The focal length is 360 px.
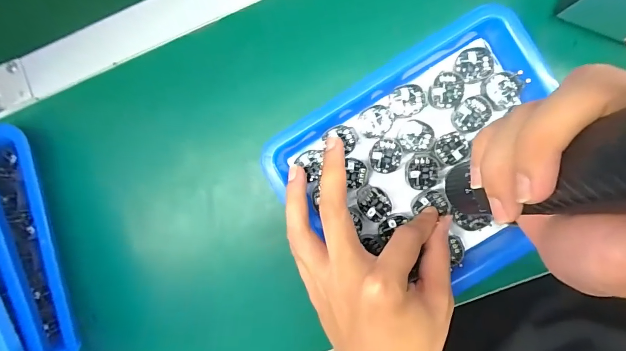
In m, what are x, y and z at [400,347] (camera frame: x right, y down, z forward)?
(0.053, 0.104, 0.212)

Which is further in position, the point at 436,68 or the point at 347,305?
the point at 436,68

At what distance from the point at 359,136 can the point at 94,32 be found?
0.933 ft

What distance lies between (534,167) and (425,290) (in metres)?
0.128

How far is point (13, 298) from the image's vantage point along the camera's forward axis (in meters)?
0.257

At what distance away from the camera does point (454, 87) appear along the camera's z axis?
0.899ft

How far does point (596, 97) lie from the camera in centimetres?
12.6

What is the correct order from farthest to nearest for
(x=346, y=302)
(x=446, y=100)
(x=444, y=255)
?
(x=446, y=100)
(x=444, y=255)
(x=346, y=302)

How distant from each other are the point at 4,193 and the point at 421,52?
0.354m

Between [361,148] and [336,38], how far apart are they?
4.75 inches

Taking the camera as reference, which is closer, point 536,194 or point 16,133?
point 536,194

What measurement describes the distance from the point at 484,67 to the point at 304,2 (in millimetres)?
163

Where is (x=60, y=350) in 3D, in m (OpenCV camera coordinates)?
(-0.208, 0.144, 0.294)

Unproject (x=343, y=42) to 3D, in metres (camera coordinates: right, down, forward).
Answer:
(0.029, -0.125, 0.336)

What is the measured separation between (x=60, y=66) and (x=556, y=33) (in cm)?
43.1

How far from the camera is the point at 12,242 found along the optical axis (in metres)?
0.271

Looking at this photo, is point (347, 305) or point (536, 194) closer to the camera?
point (536, 194)

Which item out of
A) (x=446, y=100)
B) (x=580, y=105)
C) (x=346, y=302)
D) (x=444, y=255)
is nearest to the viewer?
(x=580, y=105)

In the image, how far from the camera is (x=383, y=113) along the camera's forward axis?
279 mm

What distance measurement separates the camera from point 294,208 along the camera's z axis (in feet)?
0.817

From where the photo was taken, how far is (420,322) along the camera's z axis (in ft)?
0.697

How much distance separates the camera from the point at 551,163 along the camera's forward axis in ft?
0.436

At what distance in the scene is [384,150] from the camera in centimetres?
27.9
